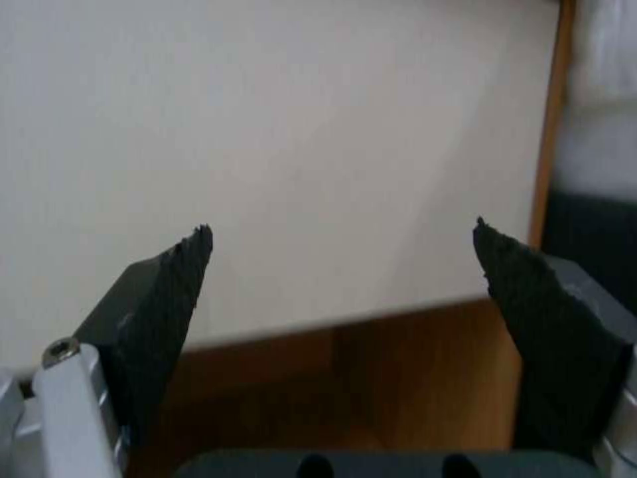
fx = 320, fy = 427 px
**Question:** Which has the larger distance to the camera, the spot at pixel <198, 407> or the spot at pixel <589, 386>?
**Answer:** the spot at pixel <198, 407>

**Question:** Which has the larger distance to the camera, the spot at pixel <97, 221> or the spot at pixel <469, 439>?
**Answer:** the spot at pixel <469, 439>

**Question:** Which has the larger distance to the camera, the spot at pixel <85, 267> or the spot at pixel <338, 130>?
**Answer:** the spot at pixel <338, 130>

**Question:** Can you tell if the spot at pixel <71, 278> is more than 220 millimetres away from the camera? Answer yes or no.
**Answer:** no

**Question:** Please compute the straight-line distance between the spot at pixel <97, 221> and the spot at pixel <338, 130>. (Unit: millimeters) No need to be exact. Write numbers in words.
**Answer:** one hundred thirteen millimetres

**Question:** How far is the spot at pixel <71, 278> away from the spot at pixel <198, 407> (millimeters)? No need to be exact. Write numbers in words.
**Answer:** three hundred ninety-eight millimetres

